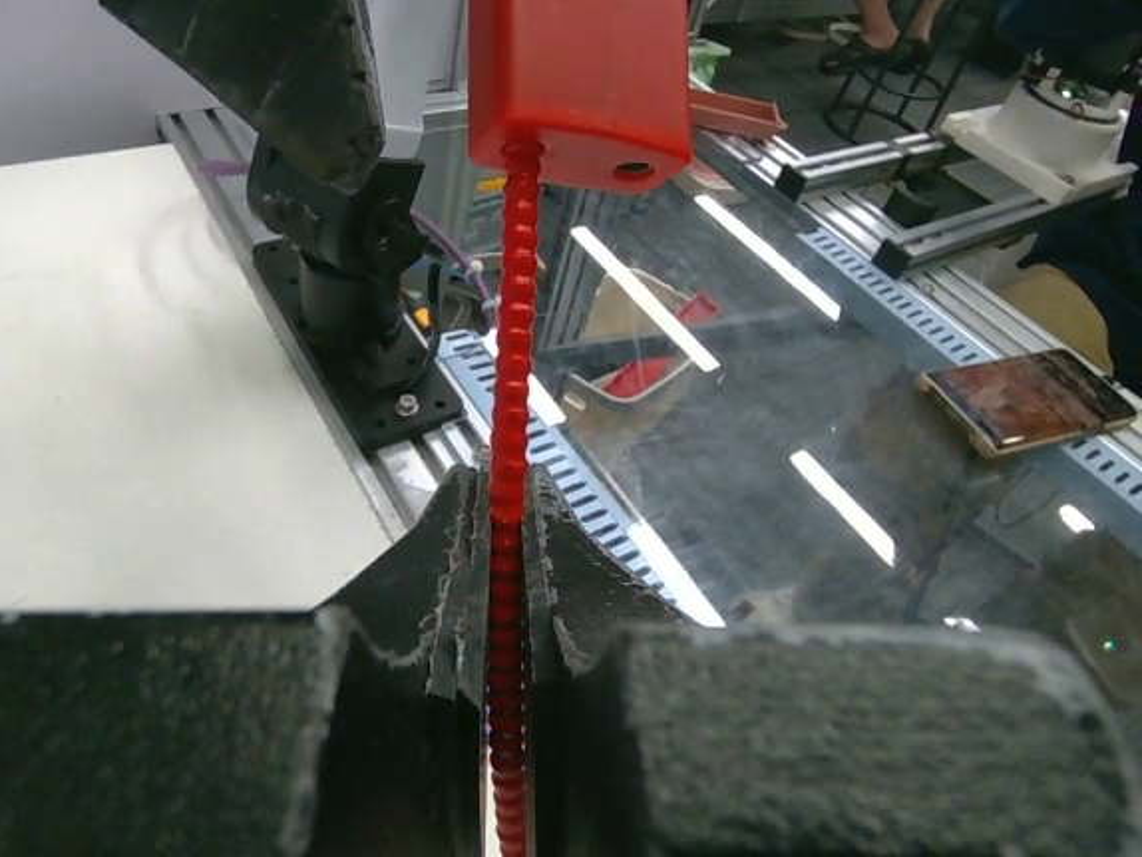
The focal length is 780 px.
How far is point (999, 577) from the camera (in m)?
0.465
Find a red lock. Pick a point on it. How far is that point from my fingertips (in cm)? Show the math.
Where the fingertips would meet: pixel (506, 482), depth: about 14.9 cm
Red lock: pixel (577, 26), depth: about 11.3 cm
Forward = object depth - fingertip depth = 11.3 - 14.9 = -3.6 cm
Right of the fingertips: about 1.0 cm
Down from the fingertips: about -7.1 cm
Straight-line distance = sqrt(forward^2 + right^2 + down^2) = sqrt((-3.6)^2 + 1.0^2 + (-7.1)^2) = 8.0 cm
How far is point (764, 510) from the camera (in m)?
0.470
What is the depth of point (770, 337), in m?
0.590
